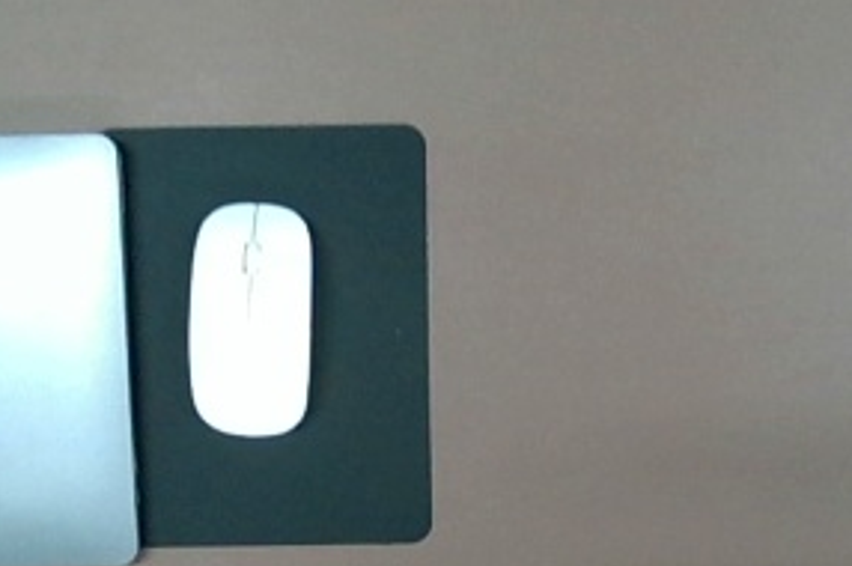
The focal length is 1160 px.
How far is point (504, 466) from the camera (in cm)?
58.6
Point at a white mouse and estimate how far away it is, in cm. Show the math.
Position in the image: (254, 260)
Opposite edges: (250, 204), (250, 436)
Span in the image = 436 - 204 = 232 px
Physical span ~ 11.3 cm
Depth = focal length * physical span / span in the image = 1160 * 11.3 / 232 = 56.5 cm
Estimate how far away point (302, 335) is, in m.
0.563
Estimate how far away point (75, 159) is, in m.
0.551
